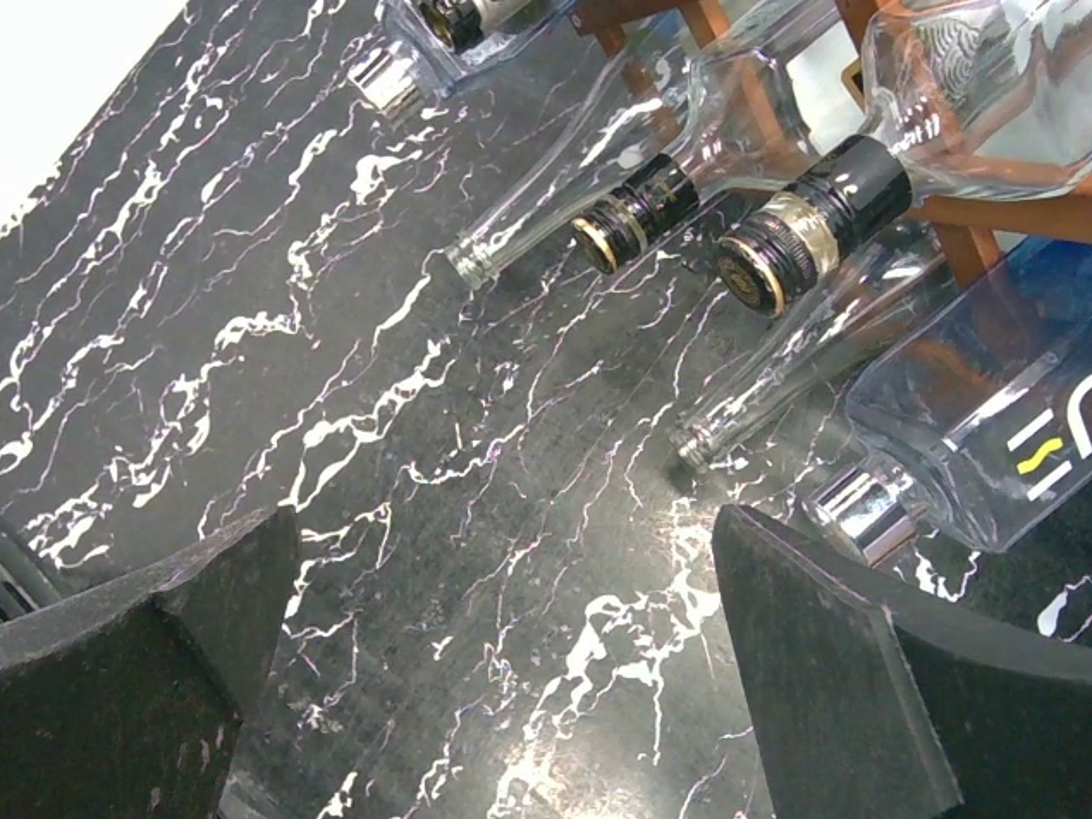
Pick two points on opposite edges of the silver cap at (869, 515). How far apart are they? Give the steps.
Physical span ~ 3.3 cm
Edge pixels: (836, 473), (896, 549)
Span in pixels = sqrt((896 - 836)**2 + (549 - 473)**2) = 97 px
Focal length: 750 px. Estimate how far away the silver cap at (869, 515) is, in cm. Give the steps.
Depth = focal length * physical span / span in pixels = 750 * 3.3 / 97 = 25.5 cm
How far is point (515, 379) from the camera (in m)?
0.472
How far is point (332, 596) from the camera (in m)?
0.461
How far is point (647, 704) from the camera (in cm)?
40.6
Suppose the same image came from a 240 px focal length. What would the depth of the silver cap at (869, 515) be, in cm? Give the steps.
Depth = focal length * physical span / span in pixels = 240 * 3.3 / 97 = 8.2 cm
